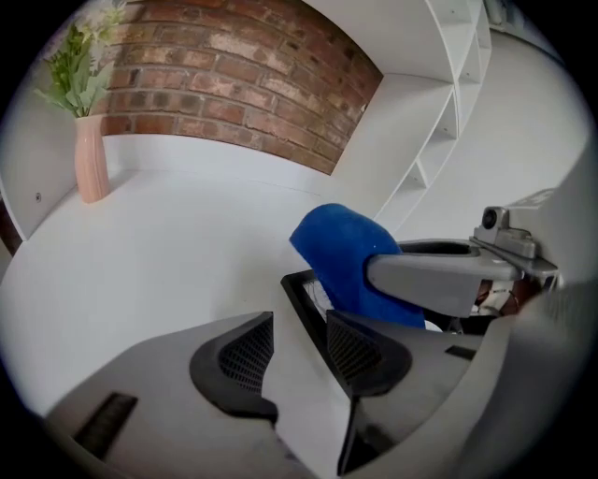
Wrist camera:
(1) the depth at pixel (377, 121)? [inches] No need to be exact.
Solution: I'd say 12 in.
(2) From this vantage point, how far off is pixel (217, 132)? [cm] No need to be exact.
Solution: 29 cm, roughly.
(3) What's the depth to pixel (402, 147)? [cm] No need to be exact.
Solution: The depth is 27 cm.
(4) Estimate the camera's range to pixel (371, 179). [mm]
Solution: The depth is 351 mm.
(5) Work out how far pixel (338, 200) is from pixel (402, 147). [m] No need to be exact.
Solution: About 0.24 m, straight-line.
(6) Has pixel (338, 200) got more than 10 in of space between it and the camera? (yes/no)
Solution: yes
